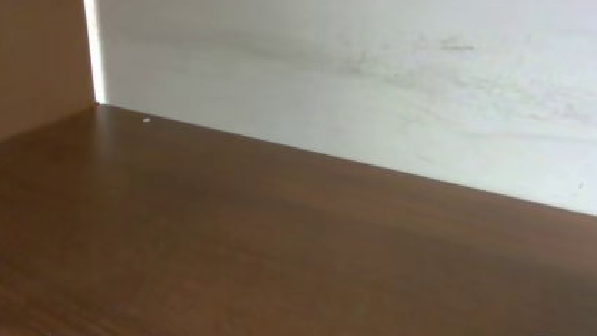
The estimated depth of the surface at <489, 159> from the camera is 0.58 m.
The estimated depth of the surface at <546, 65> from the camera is 0.52 m.
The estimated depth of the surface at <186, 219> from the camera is 0.47 m.
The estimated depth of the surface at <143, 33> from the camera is 0.69 m.
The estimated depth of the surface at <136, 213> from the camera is 0.48 m.
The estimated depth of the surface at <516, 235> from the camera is 0.51 m.
